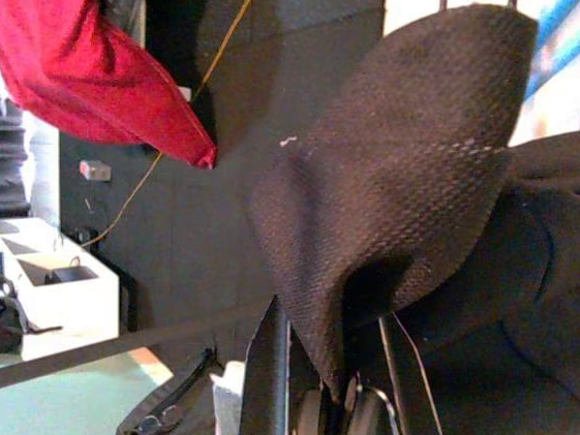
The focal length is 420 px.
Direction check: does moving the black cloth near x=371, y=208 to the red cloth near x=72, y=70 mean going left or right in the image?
left
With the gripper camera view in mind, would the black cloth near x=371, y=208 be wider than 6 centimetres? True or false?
false
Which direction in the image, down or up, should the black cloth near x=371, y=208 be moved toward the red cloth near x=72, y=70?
up
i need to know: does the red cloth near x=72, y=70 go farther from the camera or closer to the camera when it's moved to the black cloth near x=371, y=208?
closer
